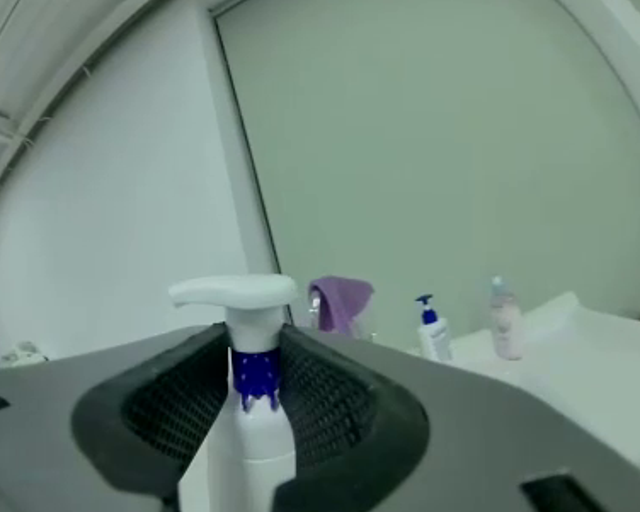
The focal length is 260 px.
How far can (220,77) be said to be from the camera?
86.8 centimetres

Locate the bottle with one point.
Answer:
(251, 417)

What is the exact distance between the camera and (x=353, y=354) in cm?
9.4

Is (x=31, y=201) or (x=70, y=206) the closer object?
(x=70, y=206)

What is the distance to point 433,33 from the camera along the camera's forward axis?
75.3 centimetres

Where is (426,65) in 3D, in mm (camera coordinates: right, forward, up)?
(421, 767, 651)

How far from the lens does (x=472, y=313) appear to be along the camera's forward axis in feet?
2.513

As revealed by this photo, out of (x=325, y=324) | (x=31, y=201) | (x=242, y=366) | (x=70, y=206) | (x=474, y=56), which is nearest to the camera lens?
(x=242, y=366)

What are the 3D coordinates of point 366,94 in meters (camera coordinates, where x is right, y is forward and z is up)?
(0.191, 0.814, 0.561)

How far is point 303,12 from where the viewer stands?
849 millimetres

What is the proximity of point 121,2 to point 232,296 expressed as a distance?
1.861 m

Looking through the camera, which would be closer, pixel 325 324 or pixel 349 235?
pixel 325 324

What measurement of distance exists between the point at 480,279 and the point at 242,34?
141.4 cm

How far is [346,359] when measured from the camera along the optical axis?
0.090 m

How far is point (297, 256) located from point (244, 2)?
136.0 centimetres

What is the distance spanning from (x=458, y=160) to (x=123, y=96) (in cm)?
155.6

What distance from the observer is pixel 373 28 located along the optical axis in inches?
31.35

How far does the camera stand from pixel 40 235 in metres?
1.116
